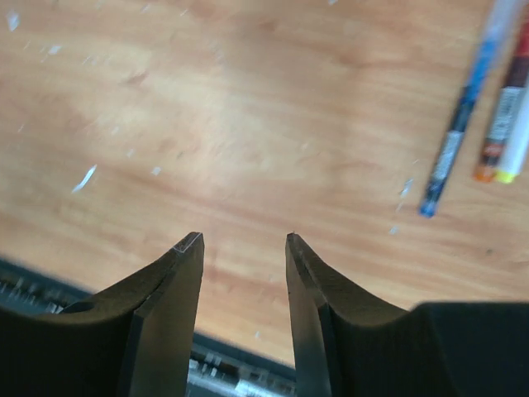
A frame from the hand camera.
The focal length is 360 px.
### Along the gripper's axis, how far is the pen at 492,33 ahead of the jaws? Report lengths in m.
0.123 metres

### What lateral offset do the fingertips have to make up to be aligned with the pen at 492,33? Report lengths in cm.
Right by 14.1 centimetres

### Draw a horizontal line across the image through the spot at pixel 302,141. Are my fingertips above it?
No

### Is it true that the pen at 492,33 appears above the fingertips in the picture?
Yes

